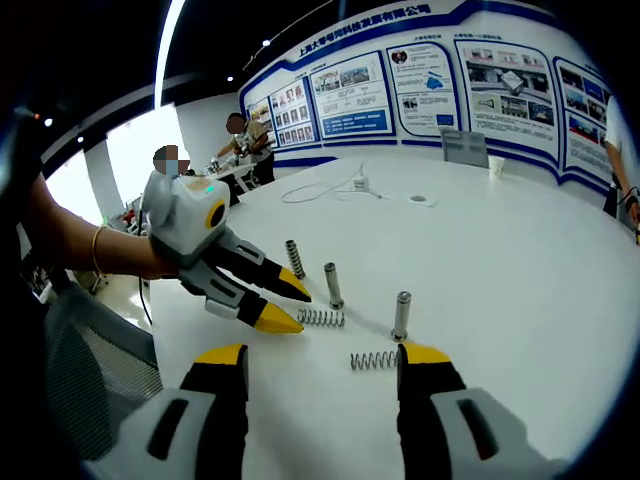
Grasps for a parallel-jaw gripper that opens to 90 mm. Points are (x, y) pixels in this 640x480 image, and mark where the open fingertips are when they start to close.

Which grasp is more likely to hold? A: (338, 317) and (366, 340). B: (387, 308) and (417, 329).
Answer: B

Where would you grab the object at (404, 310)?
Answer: [[369, 317], [433, 320]]

